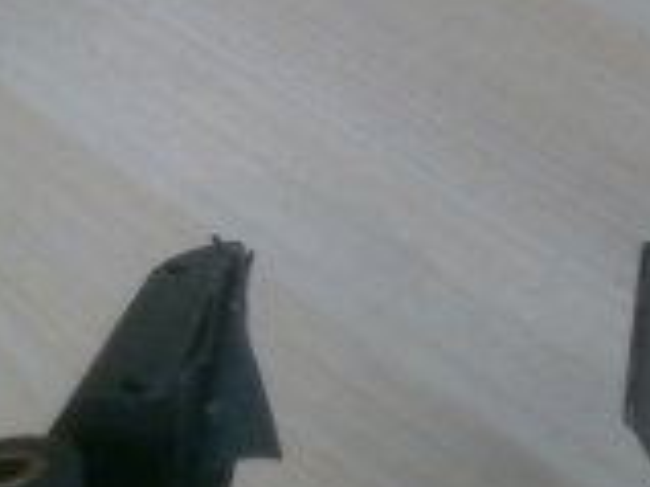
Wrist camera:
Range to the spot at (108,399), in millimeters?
72 millimeters

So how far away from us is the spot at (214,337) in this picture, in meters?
0.085 meters

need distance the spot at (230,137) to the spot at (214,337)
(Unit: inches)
4.1 inches

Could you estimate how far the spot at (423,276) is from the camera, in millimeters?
171 millimeters

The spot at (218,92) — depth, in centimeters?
18.8 centimeters

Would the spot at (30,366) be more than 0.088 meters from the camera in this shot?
yes

